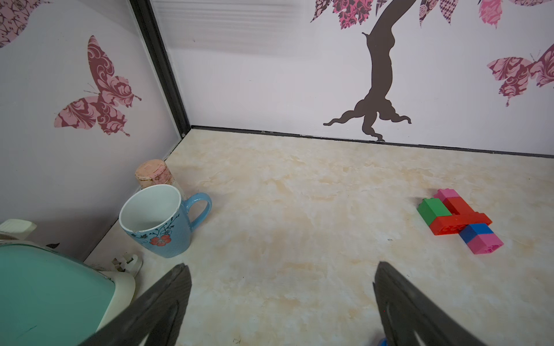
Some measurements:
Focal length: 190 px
To get my fingers lined up with the mug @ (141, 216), which way and how far do I move sideways, in centimeters?
21.7 centimeters to the left

Along the gripper's pointing direction, how far is the fingertip plane from the lime brick @ (431, 208), in centimeters?
Around 23.6 centimeters

Are the gripper fingertips closer than 20 centimeters to the small blue brick @ (477, 228)? True or false?
False

Along the gripper's forward direction, how far do the fingertips have left to the mug, in centimeters?
Around 17.6 centimeters

Measure the sideways offset of the lime brick @ (431, 208) from the jaws. Report lengths in centimeters.
29.4 centimeters to the right

